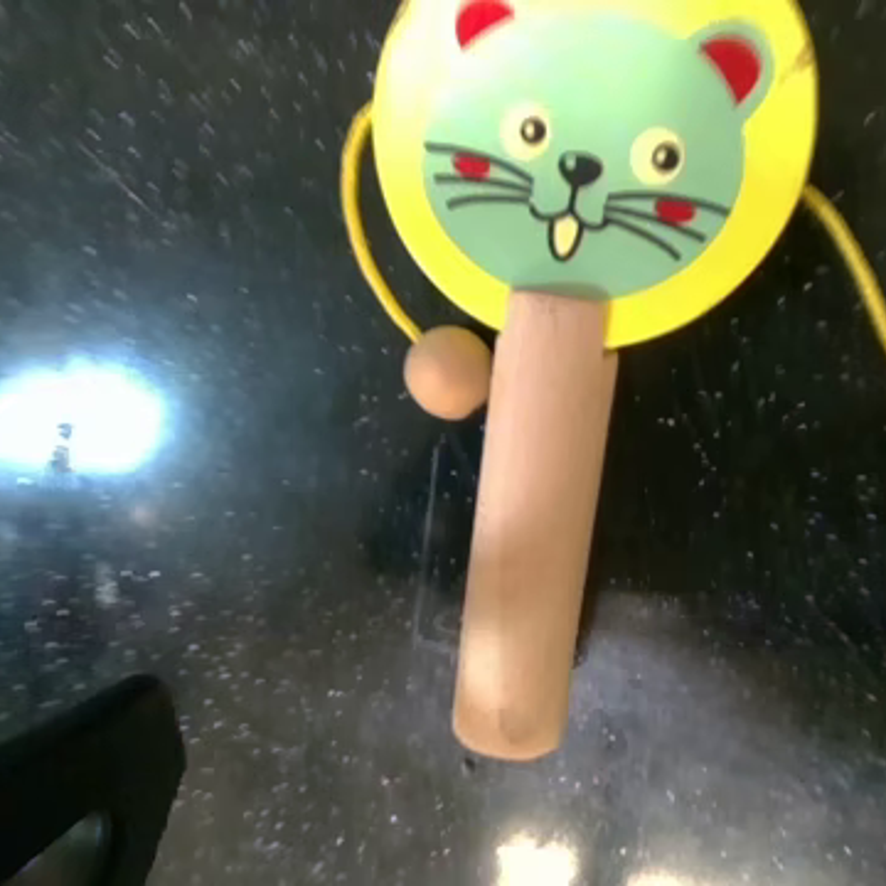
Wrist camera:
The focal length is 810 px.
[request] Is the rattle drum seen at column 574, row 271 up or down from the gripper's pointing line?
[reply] Up.
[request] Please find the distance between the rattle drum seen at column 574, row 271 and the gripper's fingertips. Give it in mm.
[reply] 51 millimeters.
